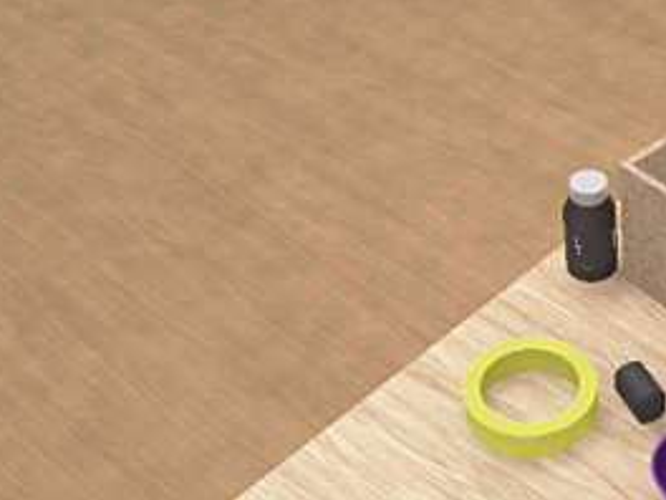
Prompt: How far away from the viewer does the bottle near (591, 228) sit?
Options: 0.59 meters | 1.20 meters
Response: 1.20 meters

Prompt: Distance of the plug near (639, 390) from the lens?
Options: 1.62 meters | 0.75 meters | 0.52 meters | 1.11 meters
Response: 1.11 meters

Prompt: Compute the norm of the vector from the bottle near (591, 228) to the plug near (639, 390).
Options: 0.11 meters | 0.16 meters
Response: 0.16 meters

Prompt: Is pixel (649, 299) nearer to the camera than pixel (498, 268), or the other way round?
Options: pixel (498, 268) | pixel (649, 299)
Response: pixel (649, 299)

